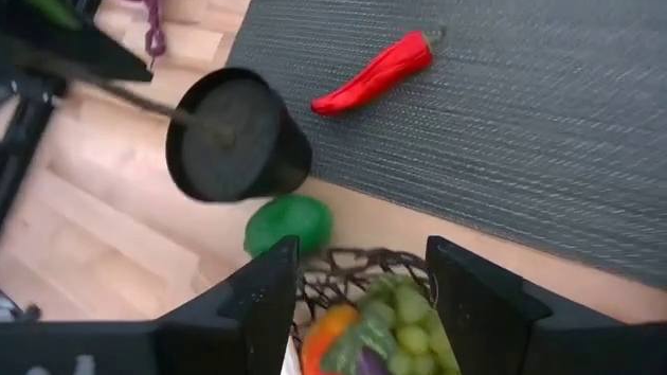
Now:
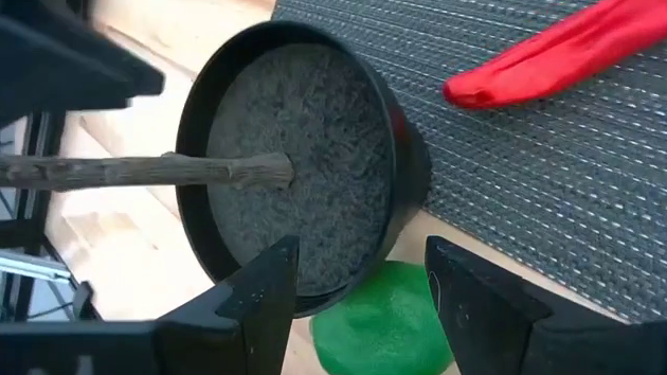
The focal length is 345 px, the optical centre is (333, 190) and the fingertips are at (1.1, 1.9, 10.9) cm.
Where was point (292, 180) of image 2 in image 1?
[233, 142]
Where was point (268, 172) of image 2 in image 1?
[218, 136]
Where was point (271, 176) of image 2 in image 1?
[220, 138]
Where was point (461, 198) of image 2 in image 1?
[328, 165]
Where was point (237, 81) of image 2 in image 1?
[208, 96]
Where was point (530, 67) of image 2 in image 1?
[348, 93]
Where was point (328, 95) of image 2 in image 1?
[253, 104]
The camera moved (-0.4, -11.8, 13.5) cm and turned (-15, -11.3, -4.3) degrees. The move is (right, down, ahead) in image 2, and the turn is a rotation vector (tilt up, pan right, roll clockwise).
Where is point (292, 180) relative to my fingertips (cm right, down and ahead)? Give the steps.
Same point in image 1: (233, 142)
Lens distortion: small
With the camera's turn undone = (233, 142) rotated by (15, 11.3, 4.3) degrees = (307, 42)
Disparity in y = 42 - 180 = -138 px
Pixels from centre = 42 - 190 = -148 px
Depth = (focal length · move down - pixels from centre · move ahead) / disparity = (345 · (-11.8) - (-148) · 13.5) / (-138) = (-4071 - (-1998)) / (-138) = -2073 / (-138) = 15.0 cm
Right of the camera = (x - centre x) · depth / focal length = (292 - 333) · 15.0 / 345 = -1.8 cm
Down from the camera = (y - centre y) · depth / focal length = (180 - 190) · 15.0 / 345 = -0.4 cm
From the fingertips = (right, down, depth) - fingertips = (-1.8, -0.4, 15.0) - (1.1, 1.9, 10.9) = (-2.9, -2.3, 4.1) cm
Between the fingers? no
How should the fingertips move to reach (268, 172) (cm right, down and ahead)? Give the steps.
Same point in image 1: (218, 136)
Lens distortion: small
With the camera's turn undone = (218, 136) rotated by (15, 11.3, 4.3) degrees = (292, 35)
Disparity in y = 35 - 172 = -137 px
Pixels from centre = 35 - 190 = -155 px
Depth = (focal length · move down - pixels from centre · move ahead) / disparity = (345 · (-11.8) - (-155) · 13.5) / (-137) = (-4071 - (-2092.5)) / (-137) = -1978.5 / (-137) = 14.4 cm
Right of the camera = (x - centre x) · depth / focal length = (268 - 333) · 14.4 / 345 = -2.7 cm
Down from the camera = (y - centre y) · depth / focal length = (172 - 190) · 14.4 / 345 = -0.8 cm
From the fingertips = (right, down, depth) - fingertips = (-2.7, -0.8, 14.4) - (1.1, 1.9, 10.9) = (-3.8, -2.7, 3.5) cm
Between the fingers? no
